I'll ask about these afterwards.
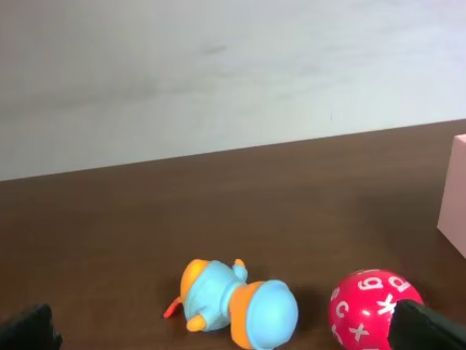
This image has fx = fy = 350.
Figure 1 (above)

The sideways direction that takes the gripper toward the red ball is right.
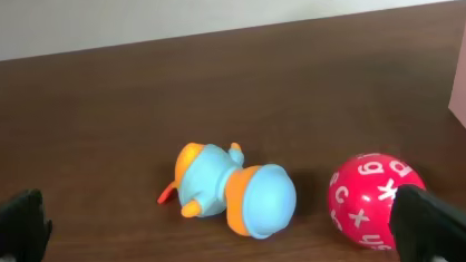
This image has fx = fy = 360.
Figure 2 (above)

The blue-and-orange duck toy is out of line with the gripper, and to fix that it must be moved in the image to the left.
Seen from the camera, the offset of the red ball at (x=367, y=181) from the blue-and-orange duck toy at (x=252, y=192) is 3 in to the right, 0 in up and 1 in back.
